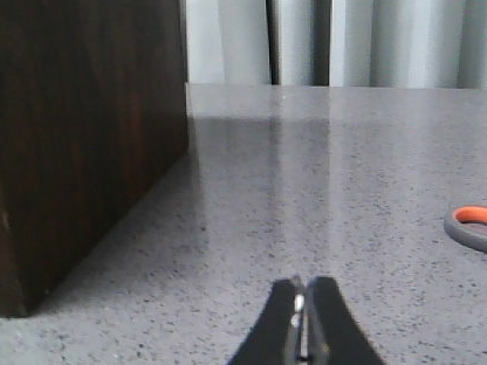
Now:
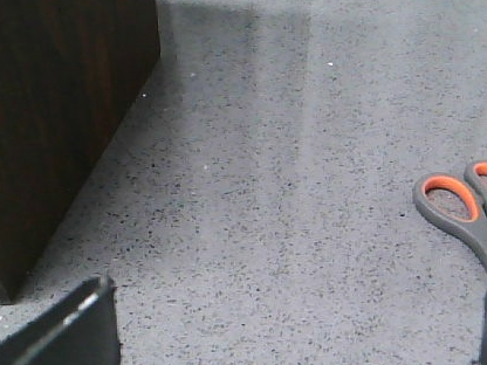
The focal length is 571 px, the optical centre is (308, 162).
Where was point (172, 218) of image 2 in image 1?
[197, 251]
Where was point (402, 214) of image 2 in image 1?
[435, 241]
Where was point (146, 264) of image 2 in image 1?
[170, 284]
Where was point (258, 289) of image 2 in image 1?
hidden
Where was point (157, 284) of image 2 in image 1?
[181, 298]
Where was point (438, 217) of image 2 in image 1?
[473, 235]
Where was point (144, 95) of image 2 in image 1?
[172, 172]
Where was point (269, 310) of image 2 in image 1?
hidden
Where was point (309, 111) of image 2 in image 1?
[332, 177]
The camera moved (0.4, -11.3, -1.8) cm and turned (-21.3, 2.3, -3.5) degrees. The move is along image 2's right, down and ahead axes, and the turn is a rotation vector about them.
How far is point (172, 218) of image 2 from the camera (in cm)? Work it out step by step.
Same point in image 1: (197, 251)
Lens distortion: small
With the camera's turn undone = (197, 251) rotated by (21.3, -2.3, 3.5) degrees = (172, 28)
Shift in y = 28 - 218 = -190 px
Pixels from centre = 28 - 162 = -134 px
Depth = (focal length · move down - pixels from centre · move ahead) / shift = (571 · (-11.3) - (-134) · (-1.8)) / (-190) = (-6452.3 - 241.2) / (-190) = -6693.5 / (-190) = 35.2 cm
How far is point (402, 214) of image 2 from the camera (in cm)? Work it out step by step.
Same point in image 1: (435, 241)
Lens distortion: small
With the camera's turn undone = (435, 241) rotated by (21.3, -2.3, 3.5) degrees = (414, 33)
Shift in y = 33 - 214 = -181 px
Pixels from centre = 33 - 162 = -129 px
Depth = (focal length · move down - pixels from centre · move ahead) / shift = (571 · (-11.3) - (-129) · (-1.8)) / (-181) = (-6452.3 - 232.2) / (-181) = -6684.5 / (-181) = 36.9 cm
